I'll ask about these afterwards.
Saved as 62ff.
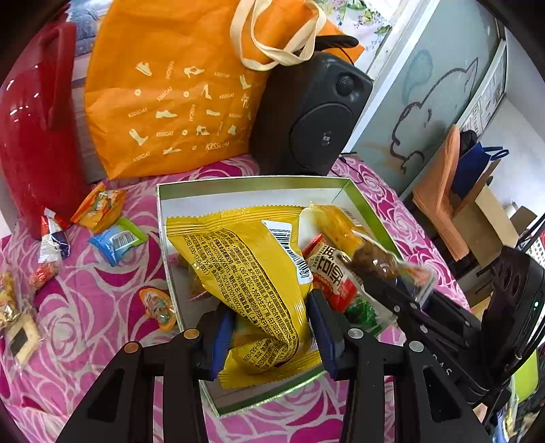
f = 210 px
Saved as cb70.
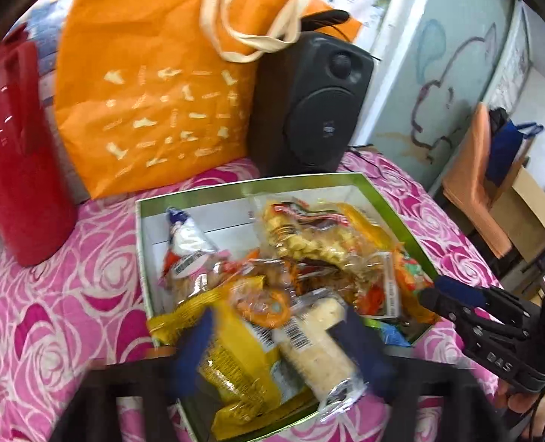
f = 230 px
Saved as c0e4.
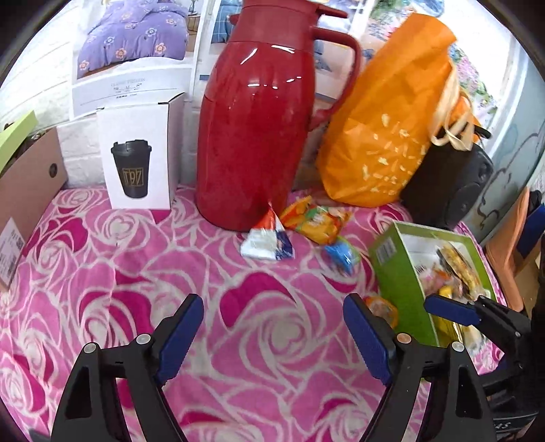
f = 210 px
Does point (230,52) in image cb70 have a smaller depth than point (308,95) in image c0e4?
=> No.
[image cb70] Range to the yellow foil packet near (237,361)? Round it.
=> 4 inches.
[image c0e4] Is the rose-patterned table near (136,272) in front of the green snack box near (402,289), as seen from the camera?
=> Yes.
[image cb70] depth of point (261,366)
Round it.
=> 5 inches.
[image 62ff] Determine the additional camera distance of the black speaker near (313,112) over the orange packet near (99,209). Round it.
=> 2 inches.
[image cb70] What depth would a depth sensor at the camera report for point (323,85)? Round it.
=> 9 inches.
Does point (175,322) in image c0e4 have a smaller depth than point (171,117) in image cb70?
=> Yes.
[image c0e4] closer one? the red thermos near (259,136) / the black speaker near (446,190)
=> The red thermos.
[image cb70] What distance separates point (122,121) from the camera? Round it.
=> 8 inches.
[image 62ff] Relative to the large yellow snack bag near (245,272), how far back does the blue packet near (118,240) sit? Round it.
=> 3 inches.
